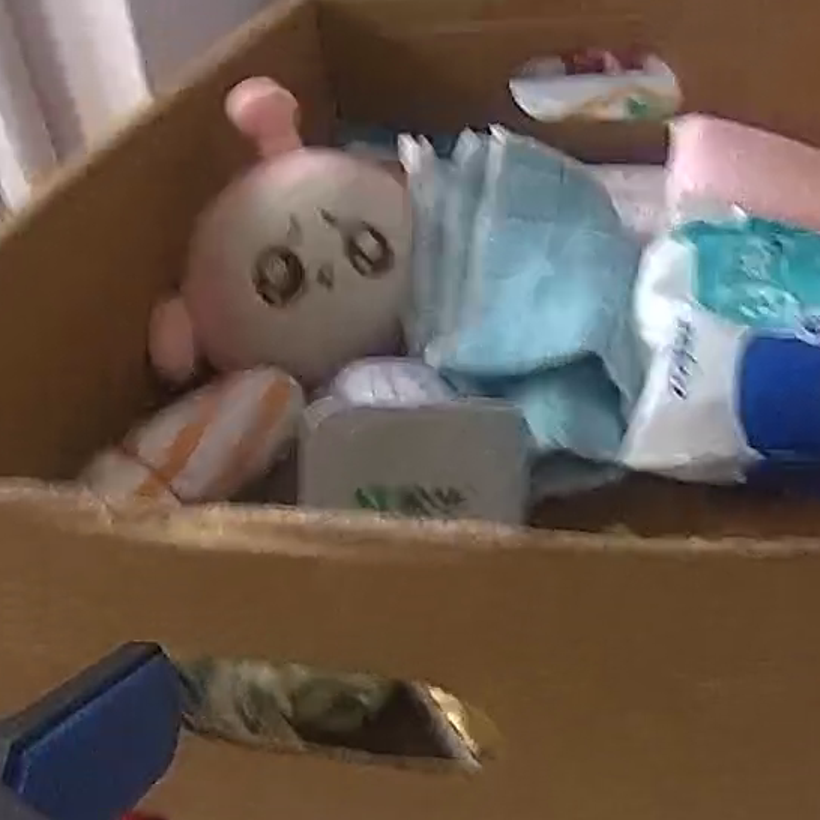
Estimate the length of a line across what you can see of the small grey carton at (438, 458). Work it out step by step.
Actual size ~ 5.6 cm
Opposite edges: (296, 447), (531, 466)
Size in the image = sqrt((531 - 296)**2 + (466 - 447)**2) = 236 px
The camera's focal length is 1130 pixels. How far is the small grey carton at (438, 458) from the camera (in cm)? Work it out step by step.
Depth = focal length * actual size / size in the image = 1130 * 5.6 / 236 = 26.8 cm
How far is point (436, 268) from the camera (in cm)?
34.1
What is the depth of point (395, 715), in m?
0.237
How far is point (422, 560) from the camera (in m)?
0.172
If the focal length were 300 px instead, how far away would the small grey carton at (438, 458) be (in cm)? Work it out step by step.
Depth = focal length * actual size / size in the image = 300 * 5.6 / 236 = 7.1 cm
